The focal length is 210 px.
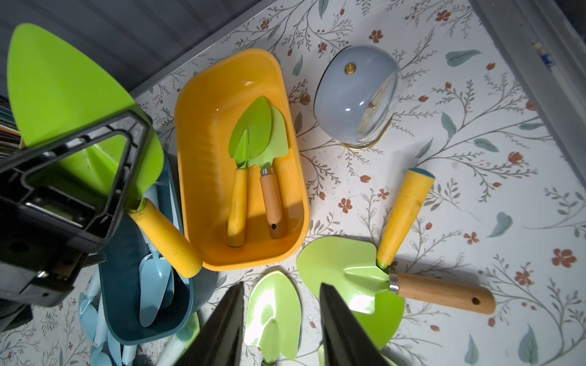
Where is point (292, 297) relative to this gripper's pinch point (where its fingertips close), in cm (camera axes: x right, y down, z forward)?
(1.0, 9.3, 17.4)

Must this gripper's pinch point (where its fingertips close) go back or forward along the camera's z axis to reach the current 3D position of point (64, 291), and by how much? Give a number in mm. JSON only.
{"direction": "forward", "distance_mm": 21}

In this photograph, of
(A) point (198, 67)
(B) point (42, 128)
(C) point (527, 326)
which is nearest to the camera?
(B) point (42, 128)

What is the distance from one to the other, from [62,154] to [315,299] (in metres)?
0.271

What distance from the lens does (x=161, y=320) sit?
0.302m

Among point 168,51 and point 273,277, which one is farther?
point 168,51

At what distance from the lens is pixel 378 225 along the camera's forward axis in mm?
249

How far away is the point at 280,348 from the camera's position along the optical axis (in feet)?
0.879

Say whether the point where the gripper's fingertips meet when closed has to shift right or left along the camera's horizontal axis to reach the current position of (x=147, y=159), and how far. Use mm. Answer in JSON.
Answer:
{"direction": "left", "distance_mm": 93}

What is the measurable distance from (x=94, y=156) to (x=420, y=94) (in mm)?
321

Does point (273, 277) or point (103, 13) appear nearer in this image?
point (273, 277)

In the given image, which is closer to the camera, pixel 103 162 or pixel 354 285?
pixel 103 162

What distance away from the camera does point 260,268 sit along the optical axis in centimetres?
29.3

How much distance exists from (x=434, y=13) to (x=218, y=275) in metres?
0.445

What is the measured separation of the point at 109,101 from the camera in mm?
121

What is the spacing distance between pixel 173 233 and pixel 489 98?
349mm

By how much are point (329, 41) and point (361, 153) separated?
0.164 metres

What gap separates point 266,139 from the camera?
287 mm

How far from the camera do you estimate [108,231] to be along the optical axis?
131 mm

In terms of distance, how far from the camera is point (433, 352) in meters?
0.217

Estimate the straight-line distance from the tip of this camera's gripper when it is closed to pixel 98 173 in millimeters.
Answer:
133

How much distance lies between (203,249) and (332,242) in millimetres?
168

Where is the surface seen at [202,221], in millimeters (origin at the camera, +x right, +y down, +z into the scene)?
(-114, 55, 286)

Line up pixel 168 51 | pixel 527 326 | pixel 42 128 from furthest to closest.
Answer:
pixel 168 51 → pixel 527 326 → pixel 42 128

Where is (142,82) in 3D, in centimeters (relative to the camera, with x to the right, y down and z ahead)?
(-30.6, -19.5, 44.4)

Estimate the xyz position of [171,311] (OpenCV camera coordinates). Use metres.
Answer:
(-0.171, 0.185, 0.309)

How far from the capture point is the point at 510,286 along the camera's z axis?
204 mm
